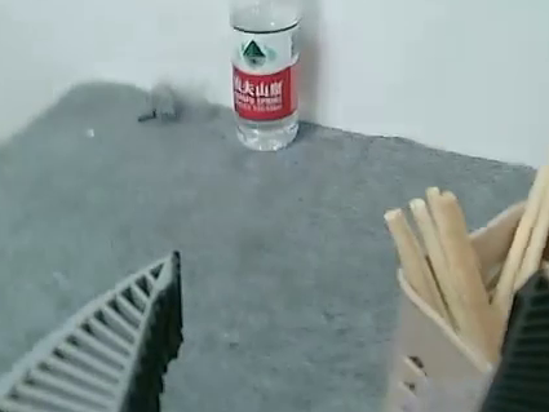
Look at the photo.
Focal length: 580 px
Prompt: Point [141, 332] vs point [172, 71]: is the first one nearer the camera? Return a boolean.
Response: True

